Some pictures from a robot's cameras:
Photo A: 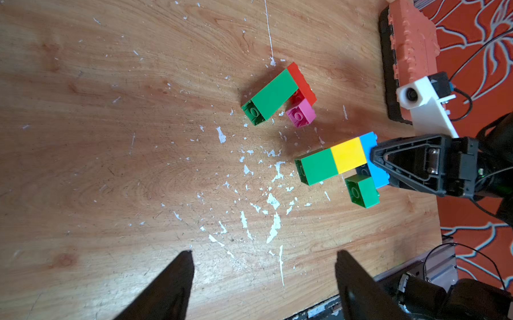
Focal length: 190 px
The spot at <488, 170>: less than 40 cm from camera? yes
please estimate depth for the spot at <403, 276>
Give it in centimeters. 38.4
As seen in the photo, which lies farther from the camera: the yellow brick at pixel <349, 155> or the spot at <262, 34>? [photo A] spot at <262, 34>
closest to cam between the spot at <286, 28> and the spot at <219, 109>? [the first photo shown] spot at <219, 109>
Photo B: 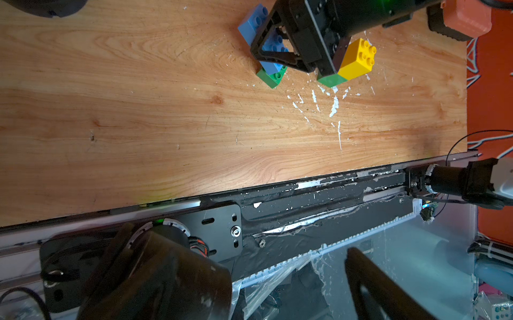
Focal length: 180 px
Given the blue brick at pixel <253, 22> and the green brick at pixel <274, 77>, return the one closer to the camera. blue brick
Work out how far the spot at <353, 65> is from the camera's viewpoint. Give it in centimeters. 24.6
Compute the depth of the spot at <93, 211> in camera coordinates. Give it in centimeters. 18.8
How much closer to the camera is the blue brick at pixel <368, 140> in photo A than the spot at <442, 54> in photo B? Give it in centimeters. 24.1
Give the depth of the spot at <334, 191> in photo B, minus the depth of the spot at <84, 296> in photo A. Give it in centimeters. 15.6
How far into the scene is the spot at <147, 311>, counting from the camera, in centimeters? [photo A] 6.4
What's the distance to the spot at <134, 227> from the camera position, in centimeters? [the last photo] 19.8
